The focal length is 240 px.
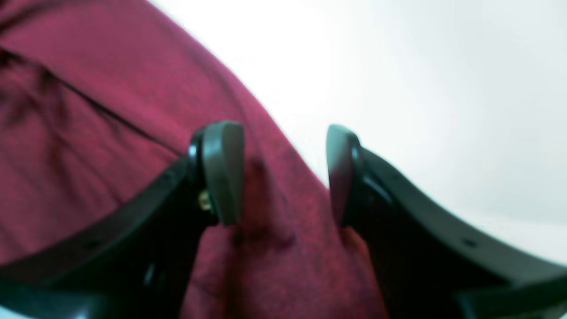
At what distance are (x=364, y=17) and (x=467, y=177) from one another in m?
0.106

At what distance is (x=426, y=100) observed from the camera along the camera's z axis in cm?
13.5

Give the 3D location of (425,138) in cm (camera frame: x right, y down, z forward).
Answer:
(7.8, -1.2, 13.4)

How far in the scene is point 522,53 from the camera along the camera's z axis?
0.139 metres

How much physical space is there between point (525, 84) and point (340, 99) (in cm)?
10.9

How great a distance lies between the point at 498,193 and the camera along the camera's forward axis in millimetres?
134

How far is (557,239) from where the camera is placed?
13.4 cm

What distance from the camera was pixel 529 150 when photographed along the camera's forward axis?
0.136 metres

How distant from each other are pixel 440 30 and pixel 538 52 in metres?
0.061

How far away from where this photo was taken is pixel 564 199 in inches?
5.32

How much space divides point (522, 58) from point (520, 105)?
0.028m

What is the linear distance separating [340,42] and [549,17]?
0.424ft

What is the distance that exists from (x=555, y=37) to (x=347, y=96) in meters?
0.133

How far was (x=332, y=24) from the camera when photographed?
0.137 m

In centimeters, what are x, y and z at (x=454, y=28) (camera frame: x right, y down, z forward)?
(9.8, -7.6, 13.8)

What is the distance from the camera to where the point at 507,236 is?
13.3 centimetres

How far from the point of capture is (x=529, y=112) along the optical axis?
0.450 ft

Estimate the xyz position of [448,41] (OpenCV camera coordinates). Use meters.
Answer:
(0.094, -0.068, 0.138)
